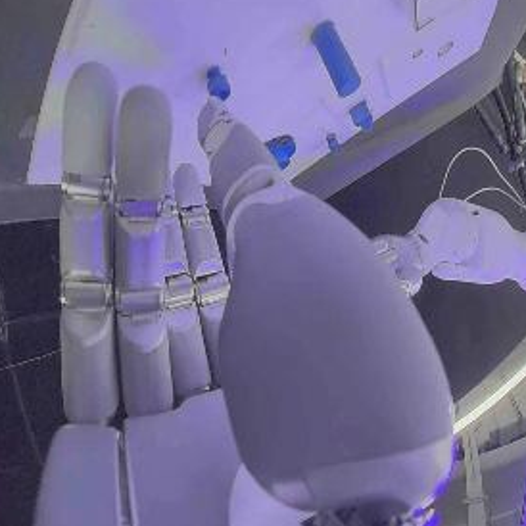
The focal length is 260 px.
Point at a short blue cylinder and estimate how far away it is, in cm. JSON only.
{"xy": [325, 39], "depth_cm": 14.3}
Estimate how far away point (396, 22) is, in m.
0.171
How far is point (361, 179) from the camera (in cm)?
75.6
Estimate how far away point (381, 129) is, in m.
0.433
